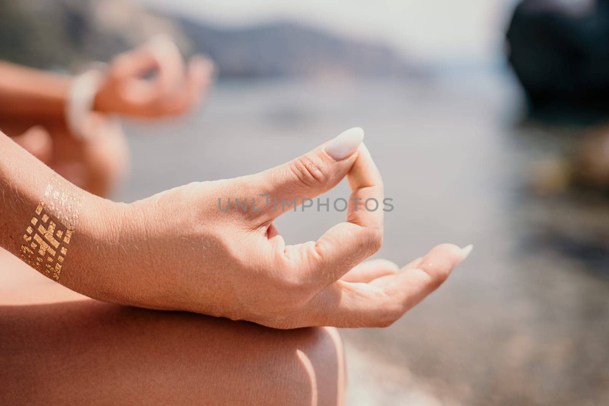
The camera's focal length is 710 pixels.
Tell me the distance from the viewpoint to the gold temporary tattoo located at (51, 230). 305 millimeters
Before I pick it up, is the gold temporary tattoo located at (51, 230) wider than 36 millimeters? No
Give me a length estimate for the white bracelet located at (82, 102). 65 millimeters
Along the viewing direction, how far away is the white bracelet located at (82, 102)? 680 millimeters
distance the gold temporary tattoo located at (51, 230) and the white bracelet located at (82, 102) 404 millimeters
